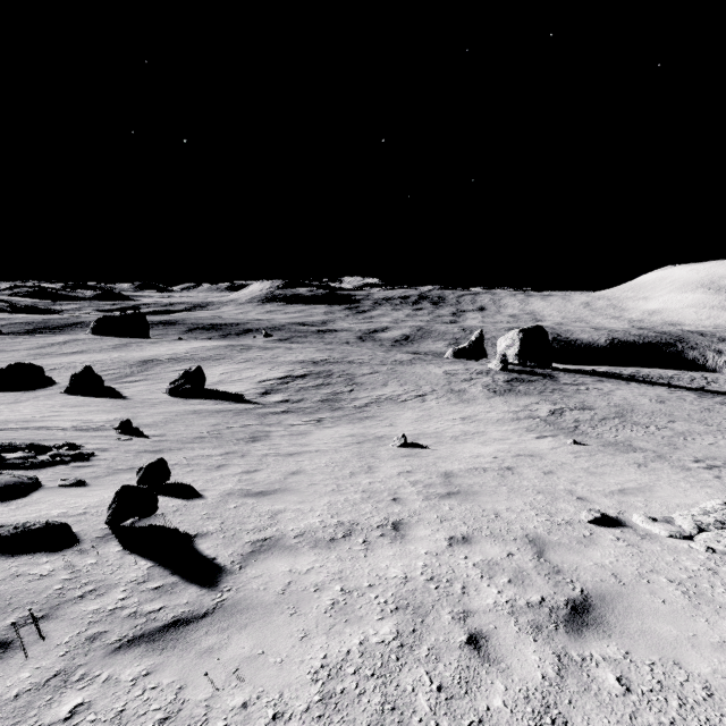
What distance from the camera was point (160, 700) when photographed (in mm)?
2656

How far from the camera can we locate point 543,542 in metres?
5.64

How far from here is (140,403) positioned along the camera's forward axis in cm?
2342

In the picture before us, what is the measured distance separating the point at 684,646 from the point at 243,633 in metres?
4.11

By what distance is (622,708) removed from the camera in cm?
269

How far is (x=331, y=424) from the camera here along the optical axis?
18578 millimetres

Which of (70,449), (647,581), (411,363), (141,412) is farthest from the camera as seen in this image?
(411,363)

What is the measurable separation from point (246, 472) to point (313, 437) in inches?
245

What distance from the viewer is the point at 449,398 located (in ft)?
87.8

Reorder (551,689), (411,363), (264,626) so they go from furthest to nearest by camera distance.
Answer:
(411,363), (264,626), (551,689)

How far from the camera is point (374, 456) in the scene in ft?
38.9

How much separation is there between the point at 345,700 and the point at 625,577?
13.0ft

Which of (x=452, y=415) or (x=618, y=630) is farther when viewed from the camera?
(x=452, y=415)

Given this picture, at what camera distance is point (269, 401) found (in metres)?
25.3

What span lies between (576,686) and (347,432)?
13969 millimetres

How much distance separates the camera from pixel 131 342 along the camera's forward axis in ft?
229

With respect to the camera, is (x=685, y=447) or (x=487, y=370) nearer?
(x=685, y=447)

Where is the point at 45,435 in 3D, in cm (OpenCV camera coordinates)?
(-1129, 256, 1292)

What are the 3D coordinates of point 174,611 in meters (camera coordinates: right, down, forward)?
(-1.92, 2.53, 3.68)

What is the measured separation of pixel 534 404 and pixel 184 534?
941 inches

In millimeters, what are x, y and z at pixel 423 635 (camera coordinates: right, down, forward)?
(573, 2578, 3430)

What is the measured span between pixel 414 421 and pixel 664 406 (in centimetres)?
1767

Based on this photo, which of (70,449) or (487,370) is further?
(487,370)
